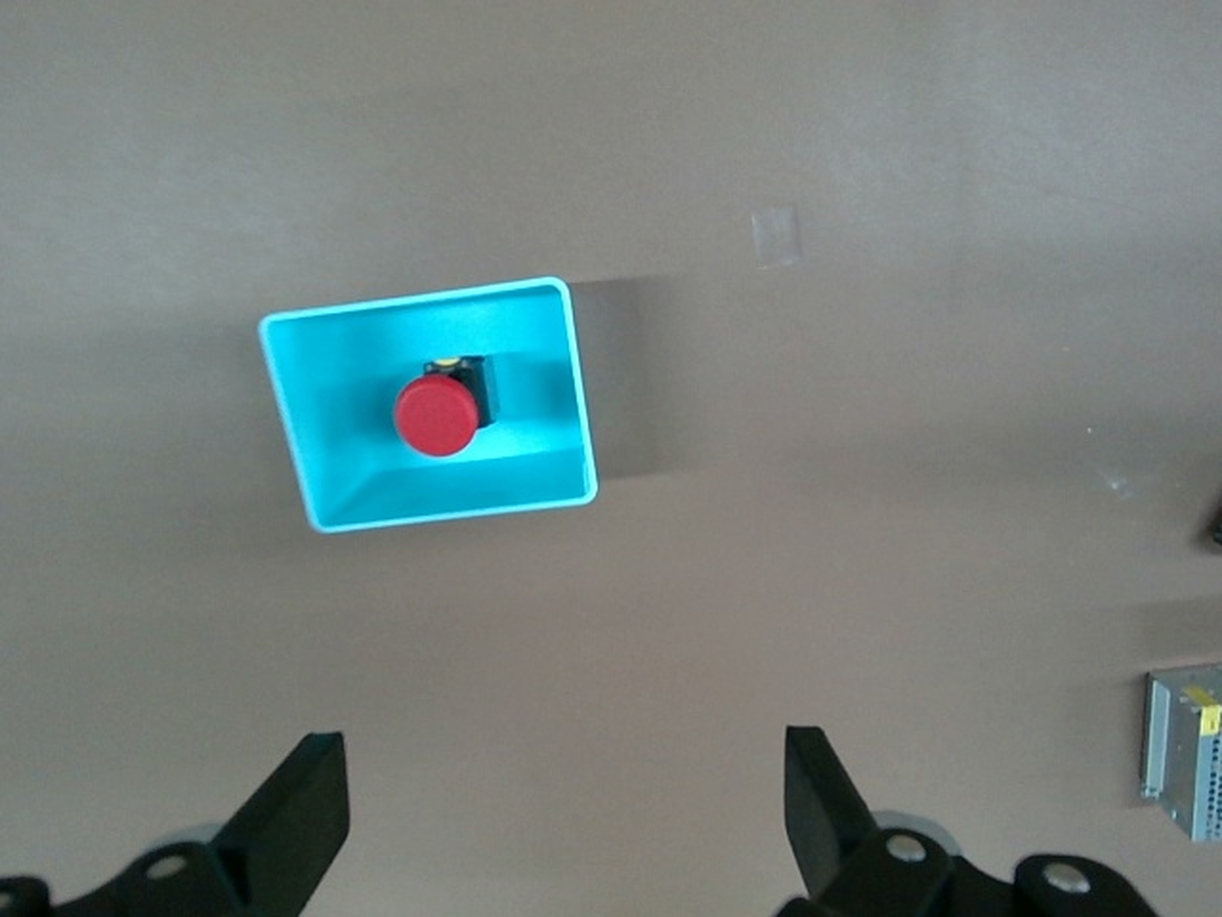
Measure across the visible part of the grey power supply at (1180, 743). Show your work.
Physical span: about 10.3 cm
Opposite edges: (1180, 667), (1180, 828)
Span in the image = 828 - 667 = 161 px
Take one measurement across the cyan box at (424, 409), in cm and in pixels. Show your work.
Physical span: about 15.4 cm
Opposite edges: (285, 428), (582, 389)
Span in the image = sqrt((582 - 285)^2 + (428 - 389)^2) = 300 px
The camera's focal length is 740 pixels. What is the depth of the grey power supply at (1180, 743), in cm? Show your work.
Depth = focal length * physical span / span in the image = 740 * 10.3 / 161 = 47.3 cm
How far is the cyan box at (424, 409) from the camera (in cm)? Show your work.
Depth = focal length * physical span / span in the image = 740 * 15.4 / 300 = 38.0 cm
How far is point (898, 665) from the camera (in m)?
0.47
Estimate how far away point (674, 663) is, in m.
0.47
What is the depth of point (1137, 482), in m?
0.43
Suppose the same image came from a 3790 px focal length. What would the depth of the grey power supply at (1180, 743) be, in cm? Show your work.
Depth = focal length * physical span / span in the image = 3790 * 10.3 / 161 = 242.5 cm
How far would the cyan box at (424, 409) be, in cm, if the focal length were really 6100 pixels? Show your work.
Depth = focal length * physical span / span in the image = 6100 * 15.4 / 300 = 313.1 cm
